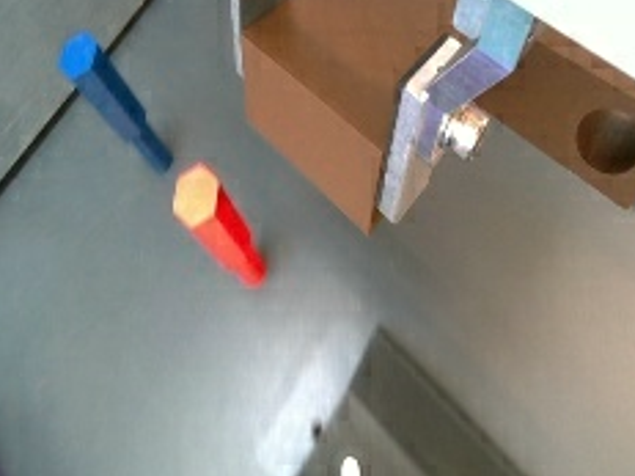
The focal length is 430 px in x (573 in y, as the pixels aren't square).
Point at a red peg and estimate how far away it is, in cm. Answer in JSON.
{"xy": [202, 204], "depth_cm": 18.9}
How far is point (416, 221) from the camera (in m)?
0.28
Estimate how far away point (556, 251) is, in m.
0.26
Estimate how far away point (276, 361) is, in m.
0.27
